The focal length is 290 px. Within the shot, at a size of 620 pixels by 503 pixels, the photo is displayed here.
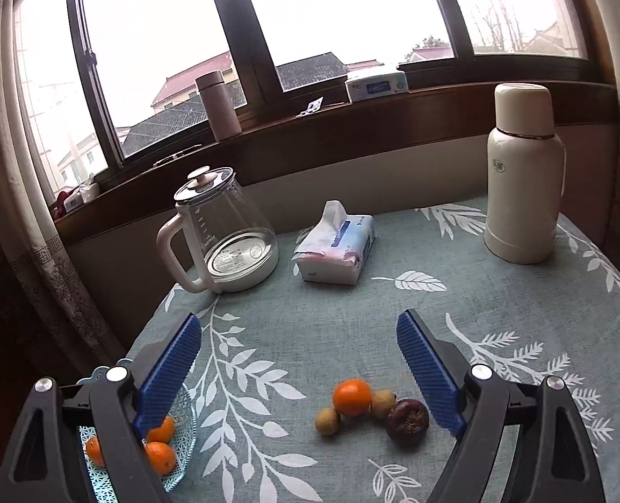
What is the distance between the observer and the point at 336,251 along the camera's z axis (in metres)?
0.419

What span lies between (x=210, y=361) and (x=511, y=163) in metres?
0.478

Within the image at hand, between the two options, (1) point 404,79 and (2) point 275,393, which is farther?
(1) point 404,79

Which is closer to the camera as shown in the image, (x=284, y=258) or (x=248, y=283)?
(x=248, y=283)

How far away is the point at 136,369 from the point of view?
7.3cm

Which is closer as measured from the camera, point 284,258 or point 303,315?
point 303,315

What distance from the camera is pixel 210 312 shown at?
0.451 meters

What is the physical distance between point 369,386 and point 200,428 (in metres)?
0.199

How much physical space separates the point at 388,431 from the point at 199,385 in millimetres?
240

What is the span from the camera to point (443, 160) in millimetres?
560

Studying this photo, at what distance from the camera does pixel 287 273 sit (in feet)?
1.621

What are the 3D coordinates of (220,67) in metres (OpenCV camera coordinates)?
(-0.237, -0.492, 0.634)

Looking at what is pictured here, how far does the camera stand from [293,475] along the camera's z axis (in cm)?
21.3

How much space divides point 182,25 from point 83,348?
1.239m

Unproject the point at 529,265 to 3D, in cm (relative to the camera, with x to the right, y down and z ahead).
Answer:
(32.2, 2.4, 33.2)

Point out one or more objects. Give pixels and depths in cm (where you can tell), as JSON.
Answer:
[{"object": "tissue pack", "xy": [335, 246], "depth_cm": 42.9}, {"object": "cream thermos", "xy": [522, 176], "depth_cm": 28.6}, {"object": "glass kettle", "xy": [227, 237]}]

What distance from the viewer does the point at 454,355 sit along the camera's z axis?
0.082 m

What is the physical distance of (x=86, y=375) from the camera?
0.881 metres
